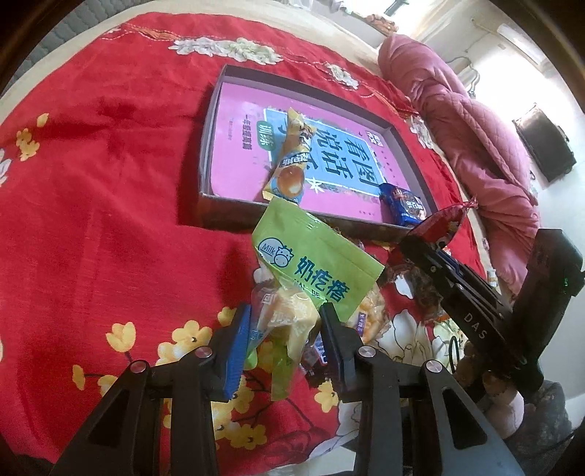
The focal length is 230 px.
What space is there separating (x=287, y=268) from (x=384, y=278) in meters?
0.12

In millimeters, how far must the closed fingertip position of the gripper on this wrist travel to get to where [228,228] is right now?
73

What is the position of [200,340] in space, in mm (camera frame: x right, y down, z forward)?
(-53, 54, 121)

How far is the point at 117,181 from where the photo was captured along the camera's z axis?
131mm

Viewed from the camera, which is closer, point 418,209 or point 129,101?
point 129,101

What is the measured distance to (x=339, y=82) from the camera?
0.37 m

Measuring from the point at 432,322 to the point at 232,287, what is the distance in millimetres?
230

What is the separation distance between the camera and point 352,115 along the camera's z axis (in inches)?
12.30

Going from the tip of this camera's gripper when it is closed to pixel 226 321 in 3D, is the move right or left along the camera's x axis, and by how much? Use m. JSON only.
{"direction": "left", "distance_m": 0.039}

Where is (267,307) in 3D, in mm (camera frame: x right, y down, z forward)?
(-10, 27, 105)

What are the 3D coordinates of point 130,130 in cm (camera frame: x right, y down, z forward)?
(-14.8, -11.3, 15.0)

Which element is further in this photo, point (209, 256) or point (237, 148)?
point (237, 148)

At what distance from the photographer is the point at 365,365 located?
0.231 feet

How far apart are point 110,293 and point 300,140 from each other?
19.0cm

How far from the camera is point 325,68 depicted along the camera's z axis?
370 mm

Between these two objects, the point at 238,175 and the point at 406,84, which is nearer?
the point at 238,175

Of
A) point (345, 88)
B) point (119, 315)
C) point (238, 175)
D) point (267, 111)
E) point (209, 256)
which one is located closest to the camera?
point (119, 315)

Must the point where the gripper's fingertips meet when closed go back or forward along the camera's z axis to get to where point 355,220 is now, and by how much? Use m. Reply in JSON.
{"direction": "forward", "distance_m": 0.047}

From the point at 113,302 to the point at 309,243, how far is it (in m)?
0.12

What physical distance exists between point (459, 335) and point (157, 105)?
464 mm

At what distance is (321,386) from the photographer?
5.41 inches

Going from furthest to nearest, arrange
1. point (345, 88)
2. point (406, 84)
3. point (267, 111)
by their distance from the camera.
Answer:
point (406, 84) > point (345, 88) > point (267, 111)

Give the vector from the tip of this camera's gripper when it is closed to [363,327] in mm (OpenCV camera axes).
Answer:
(55, 21, 21)

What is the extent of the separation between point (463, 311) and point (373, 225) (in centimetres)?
10.8

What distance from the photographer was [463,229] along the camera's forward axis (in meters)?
0.38

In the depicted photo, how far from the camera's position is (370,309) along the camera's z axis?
0.527 feet

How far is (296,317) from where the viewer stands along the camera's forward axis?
0.10 meters
